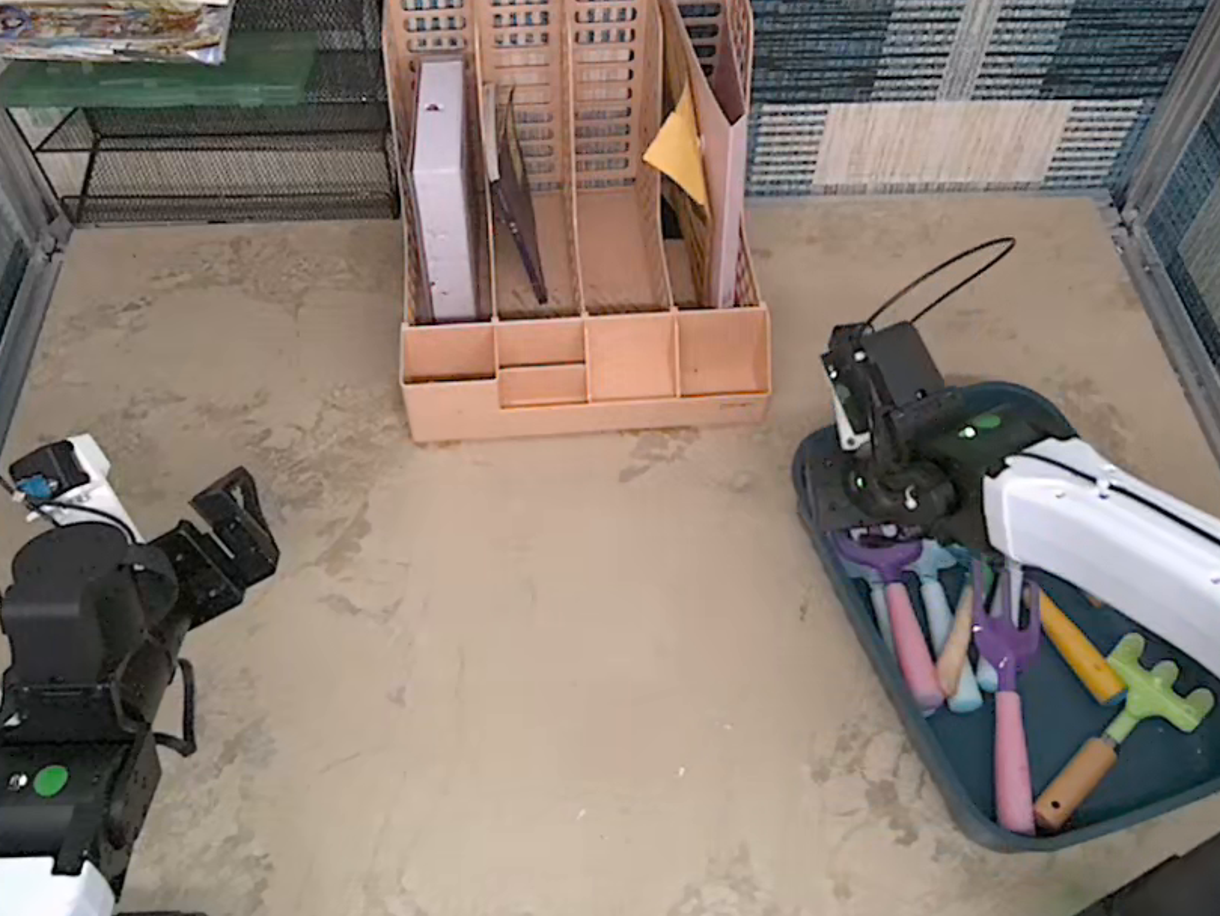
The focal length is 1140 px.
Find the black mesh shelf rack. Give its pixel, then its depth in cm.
(324, 157), 122.8 cm
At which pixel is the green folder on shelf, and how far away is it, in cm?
(255, 71), 103.2 cm
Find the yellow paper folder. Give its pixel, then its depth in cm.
(675, 155), 91.2 cm
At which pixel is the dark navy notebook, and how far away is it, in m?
(503, 180), 1.012 m
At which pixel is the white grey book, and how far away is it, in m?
(443, 166), 0.970 m
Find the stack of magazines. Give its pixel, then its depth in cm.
(59, 15), 83.8 cm
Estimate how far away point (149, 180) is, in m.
1.232
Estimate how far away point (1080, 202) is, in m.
1.259
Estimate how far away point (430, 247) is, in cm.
104.3
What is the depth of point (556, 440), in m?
1.050
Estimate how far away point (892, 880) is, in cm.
81.6
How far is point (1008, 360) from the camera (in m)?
1.103
